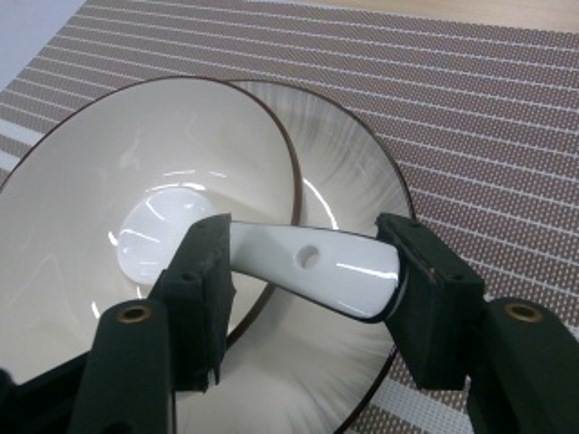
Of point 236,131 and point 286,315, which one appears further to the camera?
point 286,315

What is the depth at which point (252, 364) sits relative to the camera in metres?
0.163

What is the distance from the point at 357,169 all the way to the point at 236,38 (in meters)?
0.153

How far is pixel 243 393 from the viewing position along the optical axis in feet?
0.518

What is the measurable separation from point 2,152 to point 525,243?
0.318 metres

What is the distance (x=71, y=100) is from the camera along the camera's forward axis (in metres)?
0.274

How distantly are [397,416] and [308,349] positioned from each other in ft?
0.131

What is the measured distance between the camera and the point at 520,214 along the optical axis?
173 millimetres

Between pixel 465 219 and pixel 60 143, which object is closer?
pixel 60 143

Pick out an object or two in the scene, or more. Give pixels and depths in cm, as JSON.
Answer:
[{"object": "small bowl", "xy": [66, 225], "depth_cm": 15.3}, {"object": "white spoon", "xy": [310, 266], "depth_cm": 7.8}]

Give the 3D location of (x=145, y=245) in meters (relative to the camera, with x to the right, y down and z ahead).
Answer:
(-0.061, 0.012, 0.163)

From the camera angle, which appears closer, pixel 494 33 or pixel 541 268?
pixel 541 268

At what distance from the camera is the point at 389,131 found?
0.207 m

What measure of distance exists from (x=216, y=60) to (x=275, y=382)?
0.206 meters

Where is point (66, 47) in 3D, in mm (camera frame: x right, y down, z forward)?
(-182, -138, 308)

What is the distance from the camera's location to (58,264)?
148mm

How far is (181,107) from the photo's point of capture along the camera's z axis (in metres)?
0.152

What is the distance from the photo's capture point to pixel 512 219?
173 millimetres
